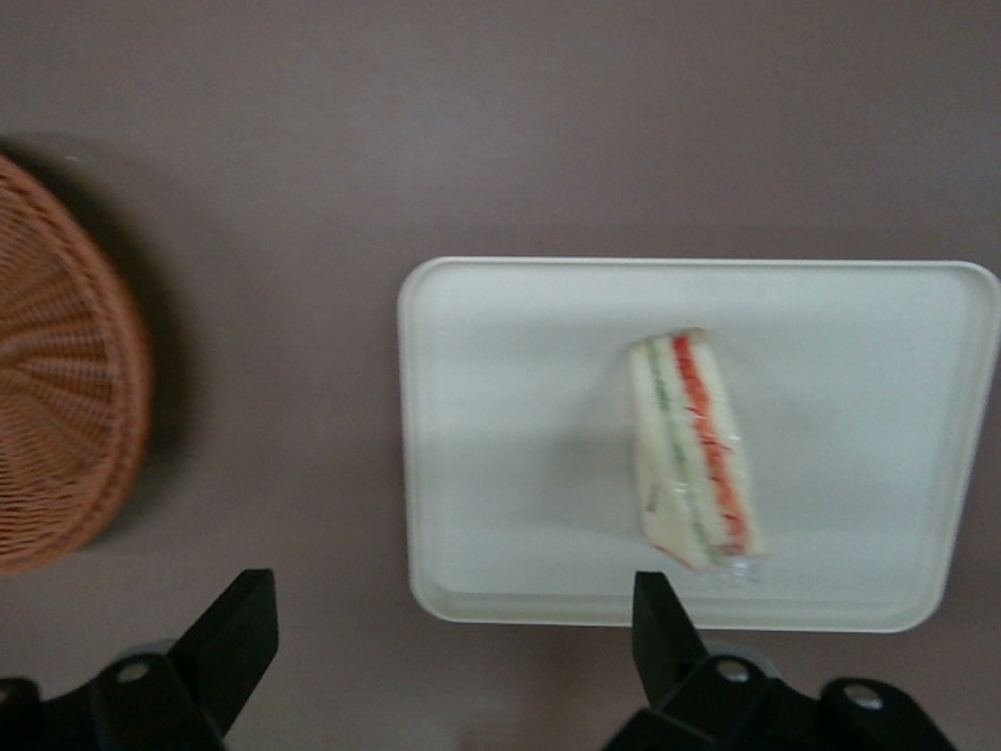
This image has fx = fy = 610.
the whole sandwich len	5.7 inches
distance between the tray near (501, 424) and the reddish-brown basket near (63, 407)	11.9 inches
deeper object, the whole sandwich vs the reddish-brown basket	the reddish-brown basket
